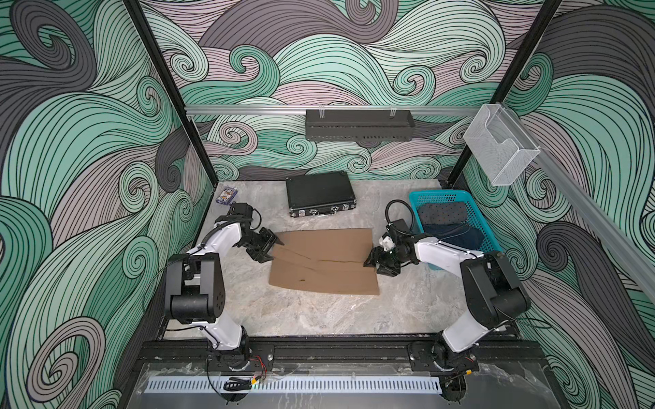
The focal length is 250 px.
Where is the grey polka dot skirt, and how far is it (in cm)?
(449, 212), 103.0 cm
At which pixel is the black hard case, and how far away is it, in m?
(316, 194), 1.129 m
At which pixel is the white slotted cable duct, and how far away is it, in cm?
(152, 384), 71.3 cm
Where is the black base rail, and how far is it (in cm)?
(155, 352), 76.7 cm
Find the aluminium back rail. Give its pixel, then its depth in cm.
(191, 109), 96.7 cm
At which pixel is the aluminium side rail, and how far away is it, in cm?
(640, 265), 50.9 cm
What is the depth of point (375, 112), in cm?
96.0
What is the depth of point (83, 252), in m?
0.589
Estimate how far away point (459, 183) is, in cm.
121.5
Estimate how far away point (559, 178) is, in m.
0.681
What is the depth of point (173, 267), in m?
0.471
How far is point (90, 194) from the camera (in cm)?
60.5
